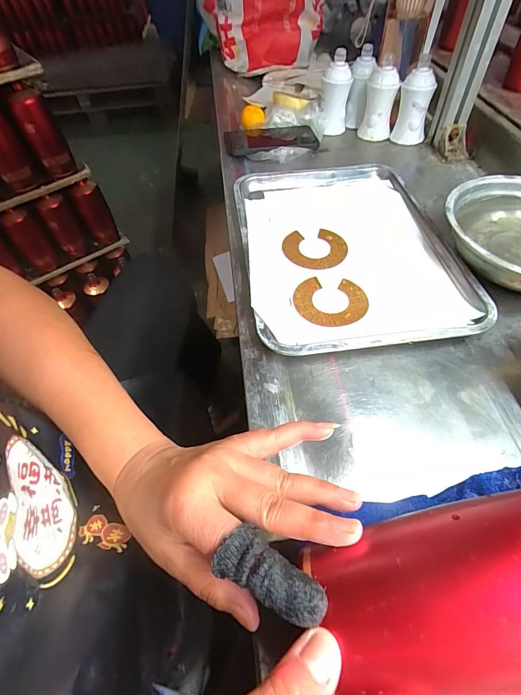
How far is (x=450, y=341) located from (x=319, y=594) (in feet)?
0.984

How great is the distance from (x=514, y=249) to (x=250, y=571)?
0.481 m

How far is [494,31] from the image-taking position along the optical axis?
501mm

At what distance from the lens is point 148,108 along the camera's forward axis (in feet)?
7.746

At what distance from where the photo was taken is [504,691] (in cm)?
14.2

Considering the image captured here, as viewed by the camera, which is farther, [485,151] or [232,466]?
[485,151]

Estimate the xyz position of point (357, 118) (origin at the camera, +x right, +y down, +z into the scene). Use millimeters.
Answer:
(189, -444, 678)

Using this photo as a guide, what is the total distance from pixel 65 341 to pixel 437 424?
1.095 feet

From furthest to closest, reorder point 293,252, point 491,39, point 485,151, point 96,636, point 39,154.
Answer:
1. point 39,154
2. point 485,151
3. point 491,39
4. point 293,252
5. point 96,636

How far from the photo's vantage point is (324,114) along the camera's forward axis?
662 millimetres

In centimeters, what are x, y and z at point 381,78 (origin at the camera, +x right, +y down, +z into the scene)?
(20.6, -45.7, 59.5)

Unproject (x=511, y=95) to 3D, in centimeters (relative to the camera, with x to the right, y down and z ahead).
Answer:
(50.5, -50.5, 69.9)

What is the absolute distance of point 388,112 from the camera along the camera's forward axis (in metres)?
0.619

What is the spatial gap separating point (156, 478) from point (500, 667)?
190 millimetres

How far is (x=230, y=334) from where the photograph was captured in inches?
45.73

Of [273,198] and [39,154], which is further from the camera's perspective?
[39,154]

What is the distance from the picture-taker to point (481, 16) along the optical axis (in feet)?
1.603

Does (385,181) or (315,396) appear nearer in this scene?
(315,396)

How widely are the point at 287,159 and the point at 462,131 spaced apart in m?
0.299

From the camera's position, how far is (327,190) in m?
0.538

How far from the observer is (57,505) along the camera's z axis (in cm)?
23.9

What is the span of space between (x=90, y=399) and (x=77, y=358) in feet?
0.128

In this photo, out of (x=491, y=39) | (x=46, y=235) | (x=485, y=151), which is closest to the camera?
(x=491, y=39)
